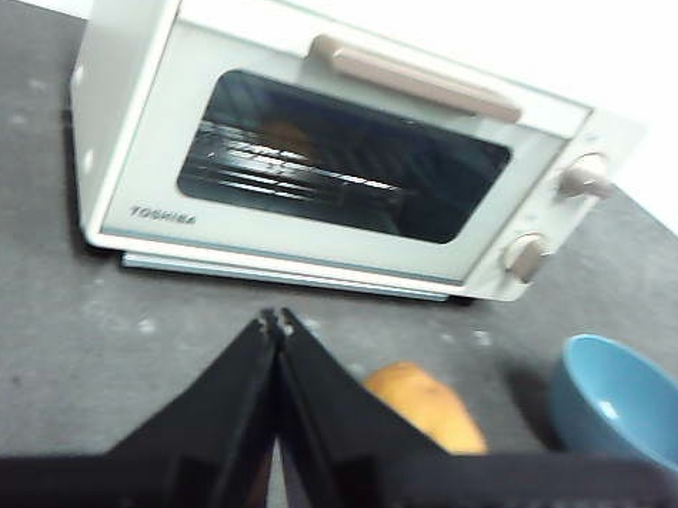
<question>Compute the distance from the fingertips to the potato. Tell me briefly.</question>
<answer>Around 25.5 cm, I'd say.</answer>
